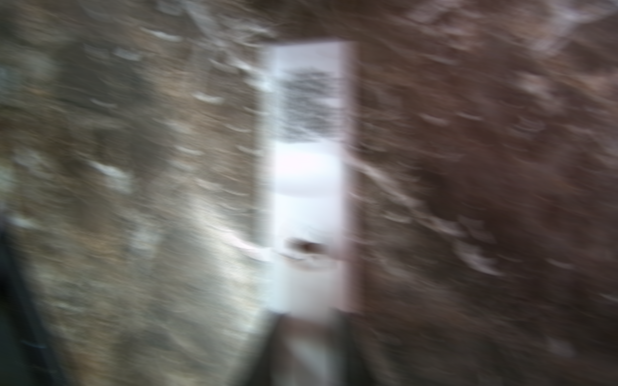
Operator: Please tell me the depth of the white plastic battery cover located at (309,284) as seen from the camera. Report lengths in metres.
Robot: 0.086 meters
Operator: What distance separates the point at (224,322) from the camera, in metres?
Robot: 0.132 meters
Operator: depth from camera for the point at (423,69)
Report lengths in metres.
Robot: 0.134 meters
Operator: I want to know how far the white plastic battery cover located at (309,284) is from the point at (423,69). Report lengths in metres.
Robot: 0.137 meters
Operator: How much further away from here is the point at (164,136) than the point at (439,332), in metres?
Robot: 0.025 meters
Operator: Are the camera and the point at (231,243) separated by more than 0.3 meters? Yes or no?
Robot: No
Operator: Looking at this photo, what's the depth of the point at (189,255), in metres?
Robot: 0.138 meters
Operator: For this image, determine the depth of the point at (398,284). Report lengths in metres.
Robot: 0.125 meters
